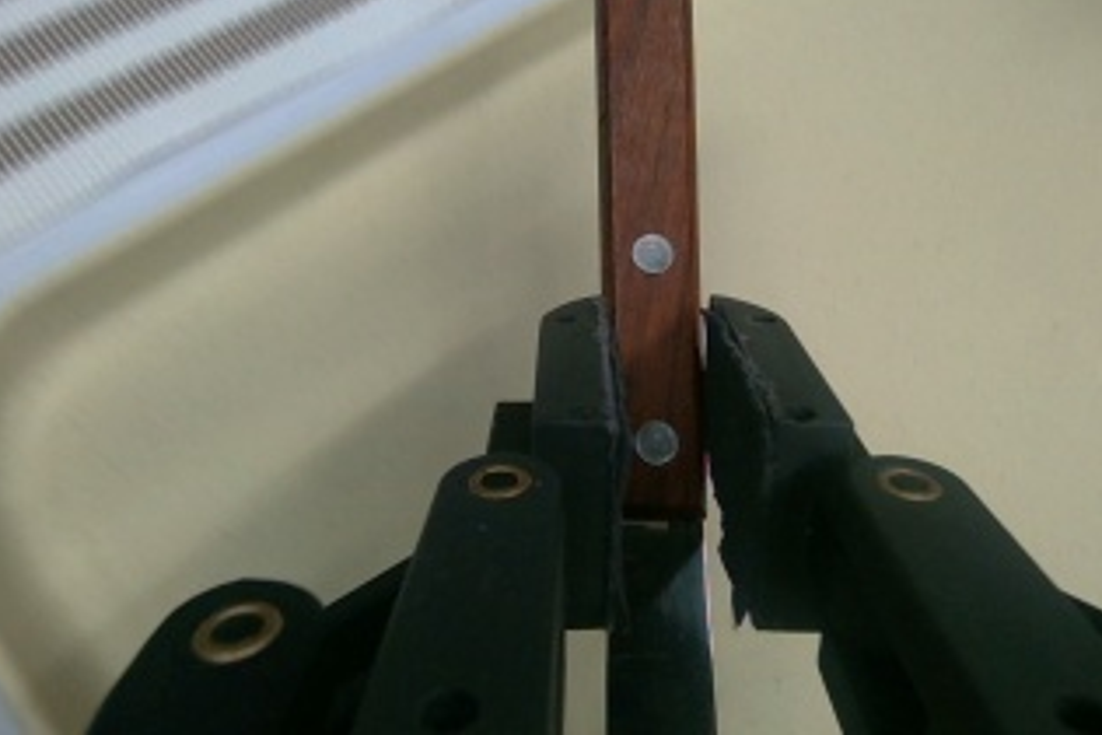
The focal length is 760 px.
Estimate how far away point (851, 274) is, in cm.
17.1
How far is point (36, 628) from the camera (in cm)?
11.3
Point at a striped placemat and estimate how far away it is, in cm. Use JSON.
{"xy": [78, 26], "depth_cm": 17.1}
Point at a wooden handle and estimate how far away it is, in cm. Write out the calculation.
Position in the image: (645, 43)
Endpoints: (604, 224), (695, 221)
Apparent span = sqrt((695 - 604)**2 + (224 - 221)**2) = 91 px
Physical span ~ 1.2 cm
Distance = focal length * physical span / apparent span = 760 * 1.2 / 91 = 10.0 cm
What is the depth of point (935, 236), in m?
0.18
